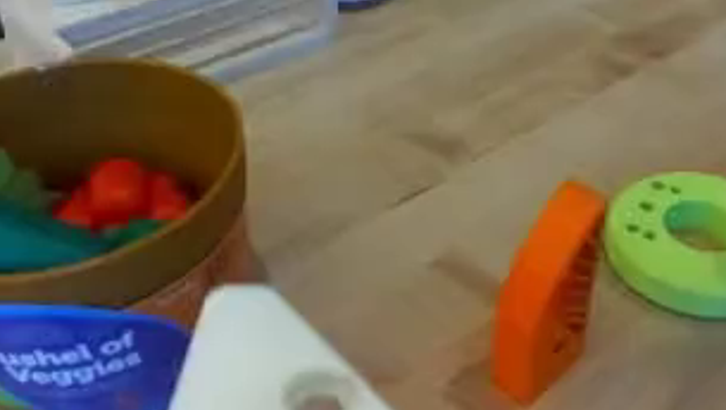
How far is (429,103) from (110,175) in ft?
0.729

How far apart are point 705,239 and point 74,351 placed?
0.967ft

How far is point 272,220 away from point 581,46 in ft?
0.857

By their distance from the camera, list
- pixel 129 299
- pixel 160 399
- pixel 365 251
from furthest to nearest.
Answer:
pixel 365 251 > pixel 160 399 > pixel 129 299

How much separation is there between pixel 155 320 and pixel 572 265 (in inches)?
6.01

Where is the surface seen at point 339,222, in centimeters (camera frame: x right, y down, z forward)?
(-1.2, 0.9, 44.7)

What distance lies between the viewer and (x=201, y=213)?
1.000 feet

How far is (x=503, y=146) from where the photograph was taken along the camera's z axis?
49.4 centimetres

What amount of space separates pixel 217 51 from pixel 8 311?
297 mm

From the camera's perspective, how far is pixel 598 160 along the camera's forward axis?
480 mm

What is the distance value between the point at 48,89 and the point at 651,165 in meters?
0.311

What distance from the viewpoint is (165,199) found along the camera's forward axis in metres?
0.378

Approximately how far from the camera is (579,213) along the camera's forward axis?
317 mm

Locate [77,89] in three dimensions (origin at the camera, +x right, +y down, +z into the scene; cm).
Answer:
(-12.5, -5.1, 39.0)

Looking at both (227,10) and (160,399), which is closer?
(160,399)

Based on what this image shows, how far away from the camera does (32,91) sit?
38.4 centimetres

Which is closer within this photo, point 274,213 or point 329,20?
point 274,213

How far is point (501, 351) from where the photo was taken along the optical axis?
0.343 m

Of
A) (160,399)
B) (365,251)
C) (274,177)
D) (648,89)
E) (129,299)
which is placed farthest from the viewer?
(648,89)

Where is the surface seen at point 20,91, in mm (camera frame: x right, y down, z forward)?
(-146, -49, 381)

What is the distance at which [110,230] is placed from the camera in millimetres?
356

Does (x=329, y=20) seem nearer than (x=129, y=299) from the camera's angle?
No

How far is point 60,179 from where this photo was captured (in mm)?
405
